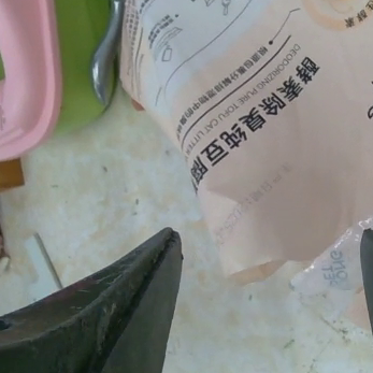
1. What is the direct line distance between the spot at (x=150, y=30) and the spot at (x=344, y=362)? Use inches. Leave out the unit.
10.8
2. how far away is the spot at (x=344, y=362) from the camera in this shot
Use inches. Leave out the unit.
13.4
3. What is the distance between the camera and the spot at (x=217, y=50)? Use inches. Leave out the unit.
10.3
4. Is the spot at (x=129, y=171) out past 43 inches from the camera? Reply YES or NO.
NO.
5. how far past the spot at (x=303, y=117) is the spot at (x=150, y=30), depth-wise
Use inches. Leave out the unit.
2.1
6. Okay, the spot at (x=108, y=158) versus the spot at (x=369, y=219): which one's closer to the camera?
spot at (x=369, y=219)
